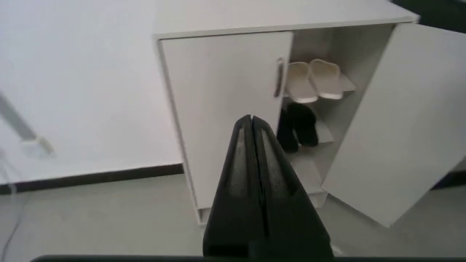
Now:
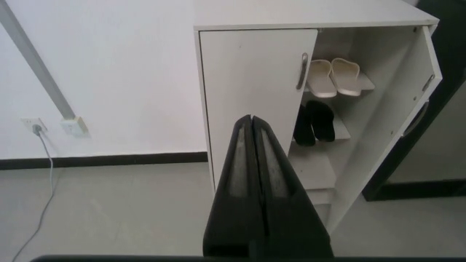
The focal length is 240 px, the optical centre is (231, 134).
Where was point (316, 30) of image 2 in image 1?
[290, 32]
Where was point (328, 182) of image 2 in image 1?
[315, 186]
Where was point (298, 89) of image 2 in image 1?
[276, 96]
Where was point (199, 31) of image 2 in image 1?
[160, 40]
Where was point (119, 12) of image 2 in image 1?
[74, 20]
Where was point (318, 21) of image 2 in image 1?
[292, 23]
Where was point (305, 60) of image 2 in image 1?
[281, 65]
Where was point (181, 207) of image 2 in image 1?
[163, 225]
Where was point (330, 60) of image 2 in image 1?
[308, 62]
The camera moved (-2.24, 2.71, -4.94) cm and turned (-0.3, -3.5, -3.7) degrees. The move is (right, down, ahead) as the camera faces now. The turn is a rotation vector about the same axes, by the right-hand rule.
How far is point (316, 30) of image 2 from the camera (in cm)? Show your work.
Match in image 1: (290, 32)
Lens distortion: small
With the camera's turn undone = (290, 32) rotated by (0.3, 3.5, 3.7) degrees = (313, 33)
Disparity in x = 313 - 316 = -3 px, too small to triangulate
Depth ≈ 44.8 cm
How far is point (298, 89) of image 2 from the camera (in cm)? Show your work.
Match in image 1: (276, 96)
Lens distortion: small
With the camera's turn undone = (276, 96) rotated by (0.3, 3.5, 3.7) degrees = (294, 98)
Disparity in y = 98 - 89 = 9 px, too small to triangulate
Depth ≈ 53.0 cm
